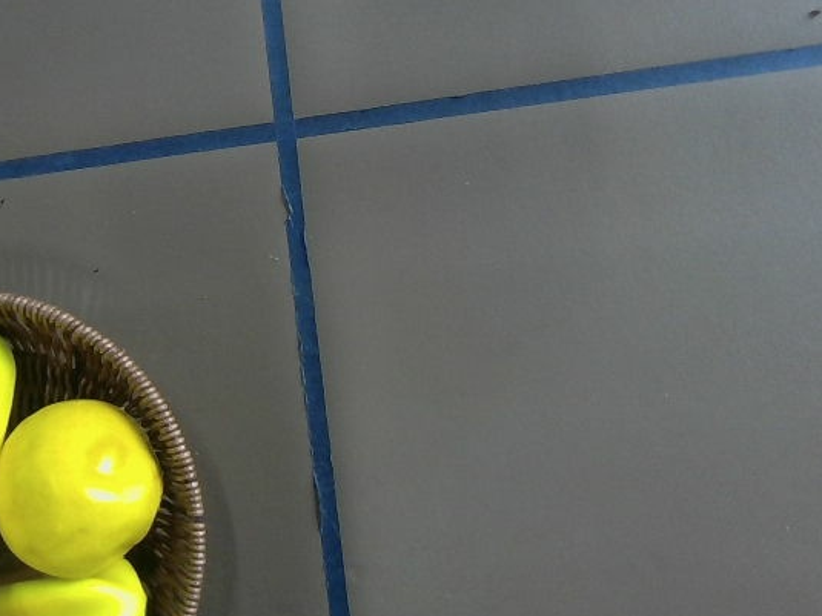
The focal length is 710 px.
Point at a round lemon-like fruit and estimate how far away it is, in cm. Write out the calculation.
Position in the image: (79, 481)
Endpoints: (36, 411), (111, 562)
Apparent span = √((111 − 36)² + (562 − 411)²) = 169 px
Physical span ≈ 7.4 cm
Distance from the camera = focal length × physical span ÷ apparent span = 710 × 7.4 ÷ 169 = 31.1 cm
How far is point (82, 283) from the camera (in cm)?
37.8
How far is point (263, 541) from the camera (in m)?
0.37
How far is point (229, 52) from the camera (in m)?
0.37
